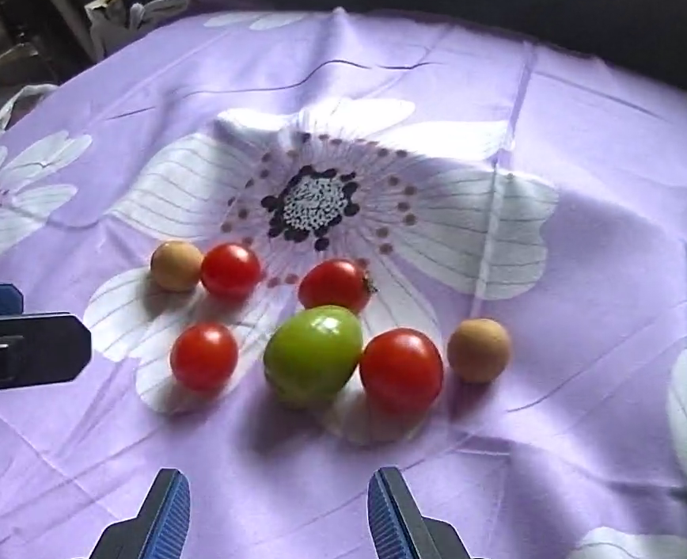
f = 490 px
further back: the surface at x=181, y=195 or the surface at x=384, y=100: The surface at x=384, y=100
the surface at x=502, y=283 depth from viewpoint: 21.0 centimeters
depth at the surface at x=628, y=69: 41.5 centimeters
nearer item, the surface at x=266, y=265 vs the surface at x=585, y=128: The surface at x=266, y=265
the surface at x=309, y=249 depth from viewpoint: 24.0 centimeters
